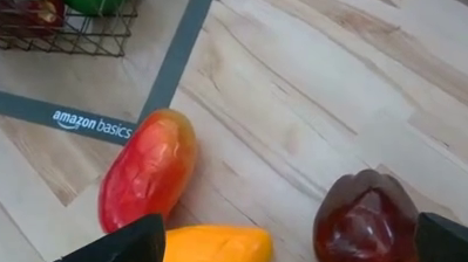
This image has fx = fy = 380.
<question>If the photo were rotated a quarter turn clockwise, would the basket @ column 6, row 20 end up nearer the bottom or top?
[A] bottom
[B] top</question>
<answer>[B] top</answer>
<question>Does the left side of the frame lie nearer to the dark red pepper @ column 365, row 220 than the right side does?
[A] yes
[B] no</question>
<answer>[B] no</answer>
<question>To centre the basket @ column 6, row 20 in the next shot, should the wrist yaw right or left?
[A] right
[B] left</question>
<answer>[B] left</answer>
